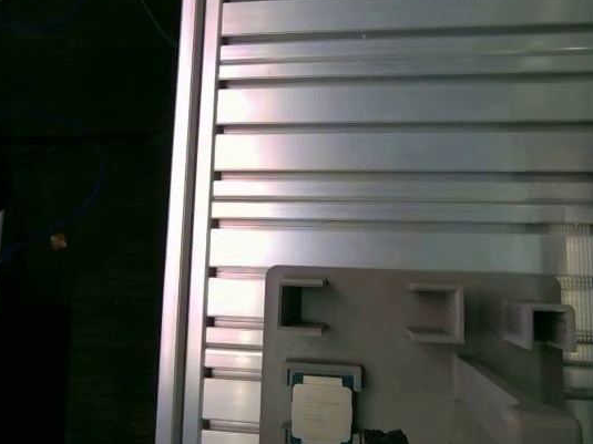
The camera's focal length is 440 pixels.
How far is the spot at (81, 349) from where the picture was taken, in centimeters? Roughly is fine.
Approximately 114 cm
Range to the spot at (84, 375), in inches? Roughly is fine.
Approximately 45 in
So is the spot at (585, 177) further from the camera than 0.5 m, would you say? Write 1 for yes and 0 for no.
0
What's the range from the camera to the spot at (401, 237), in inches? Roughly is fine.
Approximately 13 in
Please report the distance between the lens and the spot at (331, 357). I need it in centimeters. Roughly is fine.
Approximately 33 cm
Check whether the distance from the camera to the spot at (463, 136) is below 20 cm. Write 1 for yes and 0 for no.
0
